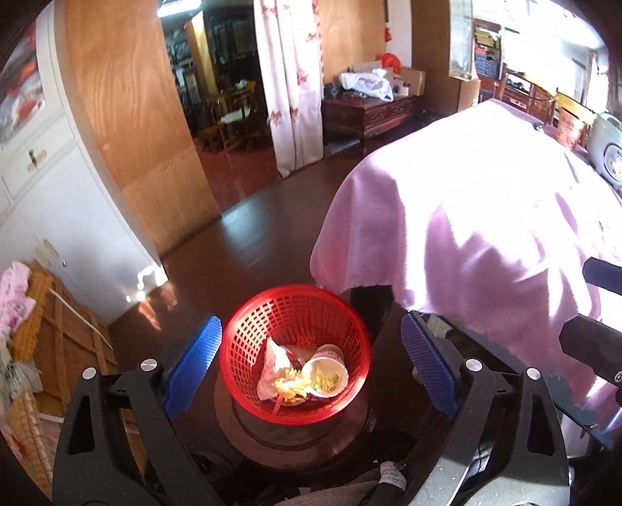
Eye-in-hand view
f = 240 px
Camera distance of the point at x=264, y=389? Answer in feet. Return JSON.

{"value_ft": 1.1}

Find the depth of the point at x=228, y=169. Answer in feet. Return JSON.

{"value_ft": 7.0}

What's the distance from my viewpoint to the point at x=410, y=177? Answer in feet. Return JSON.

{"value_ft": 0.6}

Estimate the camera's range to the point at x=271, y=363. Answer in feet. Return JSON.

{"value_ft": 1.2}

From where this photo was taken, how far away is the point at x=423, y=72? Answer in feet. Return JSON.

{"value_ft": 5.3}

